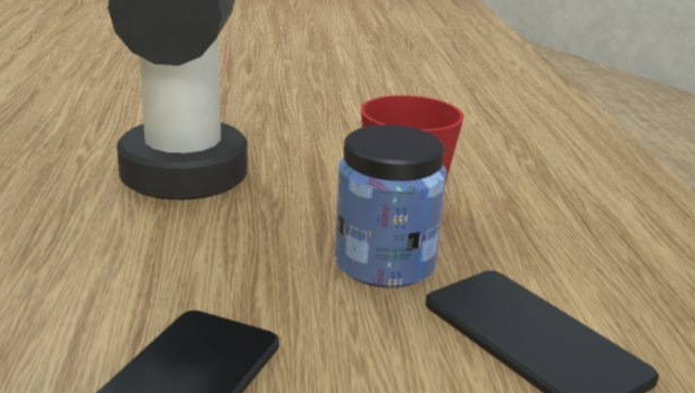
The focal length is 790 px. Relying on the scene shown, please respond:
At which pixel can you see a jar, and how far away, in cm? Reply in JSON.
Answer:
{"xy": [389, 205], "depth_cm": 53.0}

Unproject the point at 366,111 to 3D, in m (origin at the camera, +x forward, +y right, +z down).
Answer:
(0.656, 0.016, -0.070)

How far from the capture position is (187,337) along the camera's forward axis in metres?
0.49

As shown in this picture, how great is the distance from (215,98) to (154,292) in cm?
20.0

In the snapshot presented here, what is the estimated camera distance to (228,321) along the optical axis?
506 mm

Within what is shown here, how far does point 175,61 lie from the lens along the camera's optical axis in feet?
2.06

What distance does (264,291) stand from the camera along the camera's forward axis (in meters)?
0.55

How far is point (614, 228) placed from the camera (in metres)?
0.67

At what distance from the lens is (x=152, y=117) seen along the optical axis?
669mm

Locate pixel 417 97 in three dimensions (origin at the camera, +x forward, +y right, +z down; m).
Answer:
(0.679, 0.060, -0.085)

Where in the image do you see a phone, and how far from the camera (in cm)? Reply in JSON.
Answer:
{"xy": [544, 344], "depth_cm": 49.9}

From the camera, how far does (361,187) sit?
1.746 ft

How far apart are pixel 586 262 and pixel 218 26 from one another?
33.9 centimetres

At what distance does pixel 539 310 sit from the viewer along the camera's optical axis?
1.751ft

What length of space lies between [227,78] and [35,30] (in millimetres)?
342
